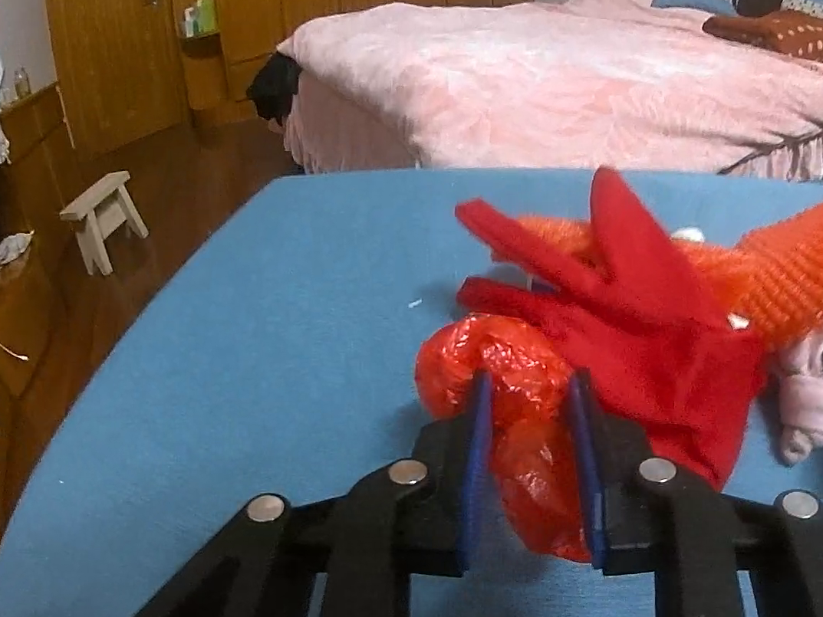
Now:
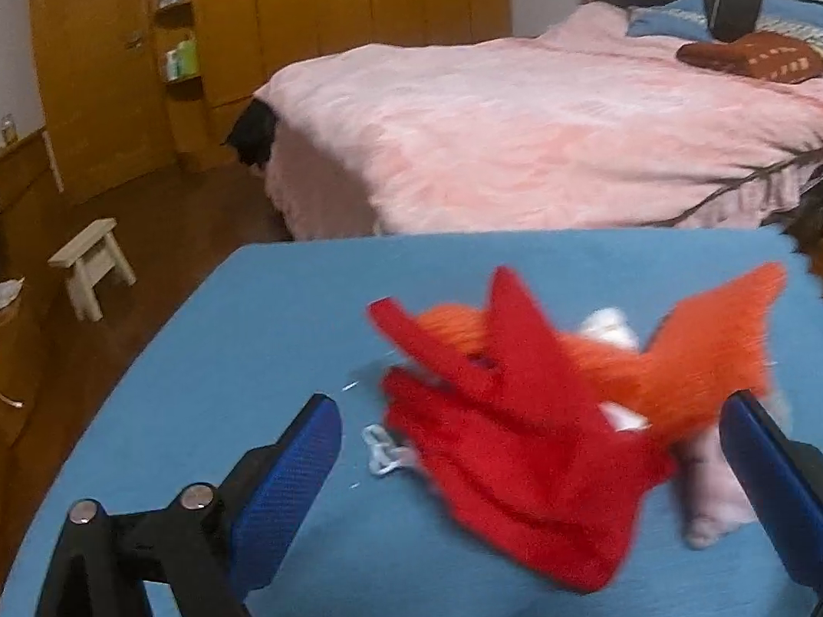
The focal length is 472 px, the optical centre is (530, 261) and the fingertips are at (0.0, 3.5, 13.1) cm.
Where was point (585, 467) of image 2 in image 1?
[703, 363]
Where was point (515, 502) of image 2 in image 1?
[629, 402]
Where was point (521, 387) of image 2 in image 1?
[634, 282]
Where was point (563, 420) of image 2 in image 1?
[681, 315]
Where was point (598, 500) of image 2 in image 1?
[713, 401]
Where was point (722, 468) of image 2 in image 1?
[815, 379]
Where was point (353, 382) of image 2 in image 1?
[418, 299]
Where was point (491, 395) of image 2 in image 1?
[601, 291]
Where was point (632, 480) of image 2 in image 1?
[744, 380]
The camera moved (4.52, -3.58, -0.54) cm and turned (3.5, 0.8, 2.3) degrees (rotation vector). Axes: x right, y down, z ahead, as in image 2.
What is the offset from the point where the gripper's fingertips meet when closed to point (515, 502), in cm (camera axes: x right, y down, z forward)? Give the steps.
In image 1: (629, 402)
Lens distortion: noticeable, but triangulation still works here
Without the rotation = (629, 402) rotated by (-3.5, -0.8, -2.3) degrees = (630, 429)
Disparity in x = 630 − 515 = 115 px
Pixels from centre = 630 − 530 = 100 px
Depth = (focal length × move right − pixels from centre × move ahead) / disparity = (472 × 4.52 − 100 × (-0.54)) / 115 = (2133.44 − (-54)) / 115 = 2187.44 / 115 = 19.0 cm
Right of the camera ≈ -0.6 cm
Down from the camera ≈ 10.7 cm
From the fingertips = (right, down, depth) − fingertips = (-0.6, 10.7, 19.0) − (0.0, 3.5, 13.1) = (-0.6, 7.2, 5.9) cm
Between the fingers? no
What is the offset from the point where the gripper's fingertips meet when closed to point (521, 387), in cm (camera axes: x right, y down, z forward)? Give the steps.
In image 1: (634, 282)
Lens distortion: small
Without the rotation = (634, 282) rotated by (-3.5, -0.8, -2.3) degrees = (629, 307)
Disparity in x = 629 − 521 = 108 px
Pixels from centre = 629 − 530 = 99 px
Depth = (focal length × move right − pixels from centre × move ahead) / disparity = (472 × 4.52 − 99 × (-0.54)) / 108 = (2133.44 − (-53.46)) / 108 = 2186.9 / 108 = 20.2 cm
Right of the camera = (x − centre x) × depth / focal length = (521 − 530) × 20.2 / 472 = -0.4 cm
Down from the camera = (y − centre y) × depth / focal length = (387 − 261) × 20.2 / 472 = 5.4 cm
From the fingertips = (right, down, depth) − fingertips = (-0.4, 5.4, 20.2) − (0.0, 3.5, 13.1) = (-0.4, 1.9, 7.1) cm
Between the fingers? no
